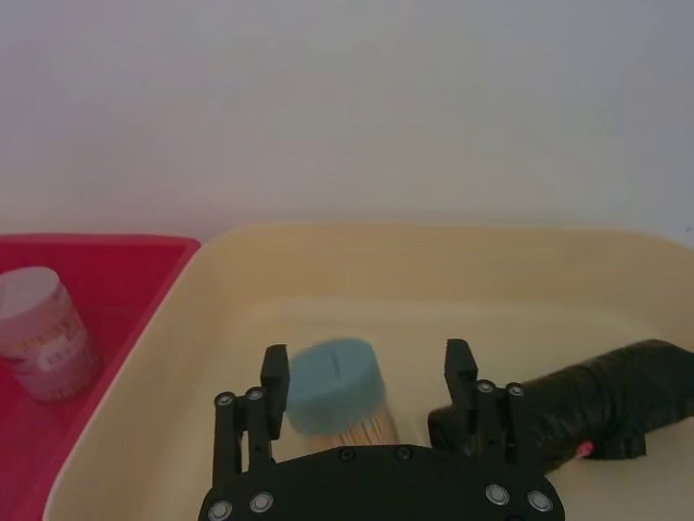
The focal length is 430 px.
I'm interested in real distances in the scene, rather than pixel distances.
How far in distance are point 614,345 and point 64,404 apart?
0.402 meters

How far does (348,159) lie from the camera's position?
1.173 feet

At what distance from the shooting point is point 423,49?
306 millimetres

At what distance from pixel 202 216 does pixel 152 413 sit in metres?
0.205

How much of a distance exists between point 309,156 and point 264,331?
0.149m

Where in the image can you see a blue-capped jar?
(336, 389)

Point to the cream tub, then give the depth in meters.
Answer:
(141, 380), 0.230 meters

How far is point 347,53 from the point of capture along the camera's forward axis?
0.310 m

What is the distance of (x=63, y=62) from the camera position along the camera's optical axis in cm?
32.6

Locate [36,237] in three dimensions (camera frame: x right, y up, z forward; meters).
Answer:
(-0.250, 0.018, 0.341)

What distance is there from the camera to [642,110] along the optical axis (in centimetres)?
32.5

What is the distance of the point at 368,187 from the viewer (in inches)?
14.64

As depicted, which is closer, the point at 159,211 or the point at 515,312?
the point at 515,312

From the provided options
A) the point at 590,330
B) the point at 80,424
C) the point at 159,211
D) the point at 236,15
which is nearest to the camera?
the point at 80,424

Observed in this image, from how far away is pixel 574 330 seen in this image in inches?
13.49

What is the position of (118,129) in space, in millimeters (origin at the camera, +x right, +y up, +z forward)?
(-191, 109, 355)

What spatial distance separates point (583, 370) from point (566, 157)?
0.631ft

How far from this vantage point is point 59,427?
0.274 metres

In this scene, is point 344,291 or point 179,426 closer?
point 179,426
